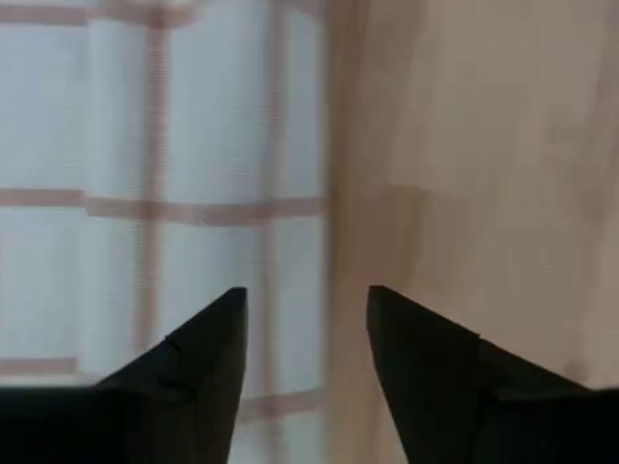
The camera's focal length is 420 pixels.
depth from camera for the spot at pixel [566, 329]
about 18.5 centimeters
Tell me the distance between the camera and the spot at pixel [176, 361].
about 6.4 centimeters
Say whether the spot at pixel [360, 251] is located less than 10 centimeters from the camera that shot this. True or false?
false
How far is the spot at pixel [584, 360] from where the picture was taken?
about 18.7 centimeters
